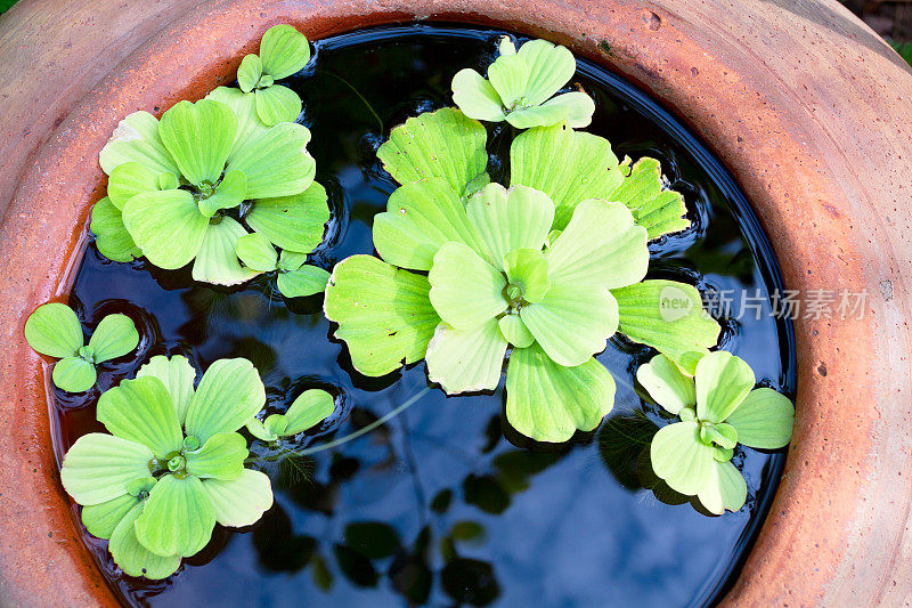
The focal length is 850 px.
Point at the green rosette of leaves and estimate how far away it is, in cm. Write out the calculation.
Position in the image: (168, 463)
Endpoints: (113, 557), (234, 361)
Size in pixels = sqrt((234 - 113)^2 + (557 - 361)^2) = 230 px
Real size: about 11.2 cm
Depth = focal length * real size / size in pixels = 850 * 11.2 / 230 = 41.4 cm
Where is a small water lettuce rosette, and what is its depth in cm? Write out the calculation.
Position in the image: (214, 181)
Endpoints: (96, 241), (308, 136)
Size in pixels = sqrt((308 - 96)^2 + (241 - 136)^2) = 237 px
Real size: about 12.8 cm
Depth = focal length * real size / size in pixels = 850 * 12.8 / 237 = 45.9 cm
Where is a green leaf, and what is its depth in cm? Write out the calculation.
Position in the image: (380, 314)
Endpoints: (343, 260), (413, 362)
Size in pixels = sqrt((413 - 343)^2 + (362 - 260)^2) = 124 px
Real size: about 6.4 cm
Depth = focal length * real size / size in pixels = 850 * 6.4 / 124 = 43.9 cm
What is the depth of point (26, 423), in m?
0.410
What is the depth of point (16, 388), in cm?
41.3
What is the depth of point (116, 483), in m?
0.411
